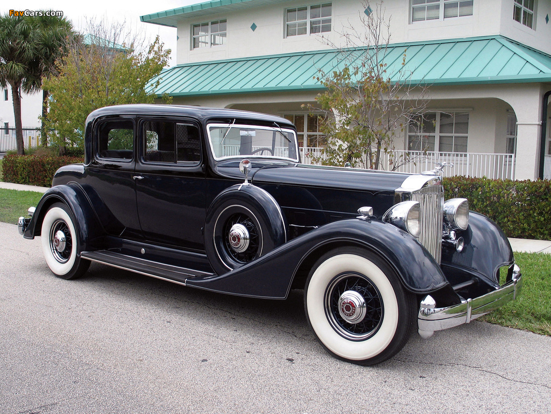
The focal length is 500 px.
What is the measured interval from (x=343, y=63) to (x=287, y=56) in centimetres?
308

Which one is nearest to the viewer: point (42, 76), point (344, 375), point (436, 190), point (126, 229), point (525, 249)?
point (344, 375)

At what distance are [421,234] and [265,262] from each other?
1203 millimetres

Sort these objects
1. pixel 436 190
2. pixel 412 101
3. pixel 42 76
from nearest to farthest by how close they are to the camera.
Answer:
1. pixel 436 190
2. pixel 412 101
3. pixel 42 76

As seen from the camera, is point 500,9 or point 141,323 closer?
point 141,323

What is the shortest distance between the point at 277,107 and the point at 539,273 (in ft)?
40.0

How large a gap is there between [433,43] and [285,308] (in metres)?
10.8

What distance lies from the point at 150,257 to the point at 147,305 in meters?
0.57

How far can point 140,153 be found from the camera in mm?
4988

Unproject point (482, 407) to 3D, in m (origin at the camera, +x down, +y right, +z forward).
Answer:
(1.14, 1.18, 2.83)

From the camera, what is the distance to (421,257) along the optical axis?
3205 mm

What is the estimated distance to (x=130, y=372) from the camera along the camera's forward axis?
3.21 metres

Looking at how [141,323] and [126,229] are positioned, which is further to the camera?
[126,229]

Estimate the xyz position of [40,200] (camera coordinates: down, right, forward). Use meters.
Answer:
(-0.07, -2.64, 5.60)

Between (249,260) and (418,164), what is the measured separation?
9.39 meters

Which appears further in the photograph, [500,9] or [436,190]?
[500,9]

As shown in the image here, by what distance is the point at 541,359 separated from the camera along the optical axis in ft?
11.5

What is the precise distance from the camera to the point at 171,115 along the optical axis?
4.75 m

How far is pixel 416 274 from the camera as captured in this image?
313cm

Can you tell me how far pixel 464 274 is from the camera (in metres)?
4.02

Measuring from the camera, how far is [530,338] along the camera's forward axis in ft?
12.8

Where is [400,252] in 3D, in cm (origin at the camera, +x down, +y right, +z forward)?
(29, 80, 318)

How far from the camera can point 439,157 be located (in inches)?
475
